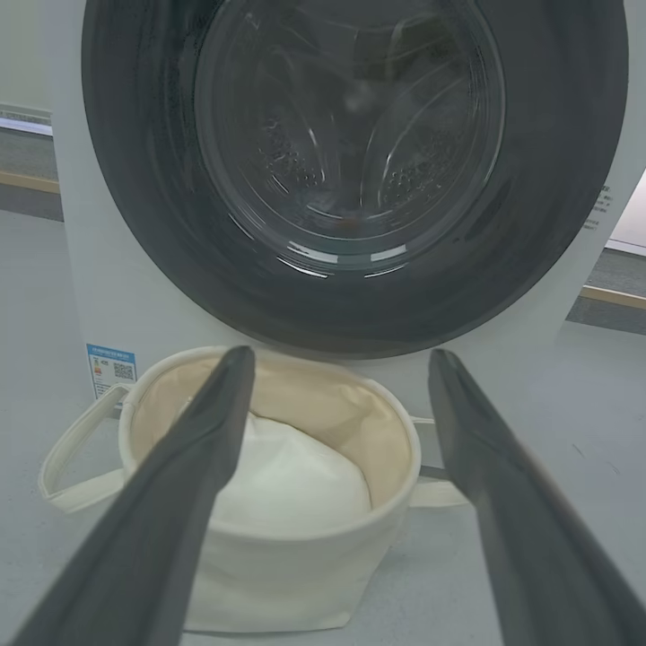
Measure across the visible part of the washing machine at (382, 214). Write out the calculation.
Actual size ~ 61.4 cm
Endpoints: (64, 214), (619, 214)
Apparent size = 619 - 64 = 555 px
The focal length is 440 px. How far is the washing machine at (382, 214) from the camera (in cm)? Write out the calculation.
Depth = focal length * actual size / apparent size = 440 * 61.4 / 555 = 48.7 cm
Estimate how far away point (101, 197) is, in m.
0.490
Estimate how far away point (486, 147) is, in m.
0.443
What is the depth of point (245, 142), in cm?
48.5
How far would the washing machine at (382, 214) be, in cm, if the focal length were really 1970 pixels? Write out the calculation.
Depth = focal length * actual size / apparent size = 1970 * 61.4 / 555 = 217.9 cm
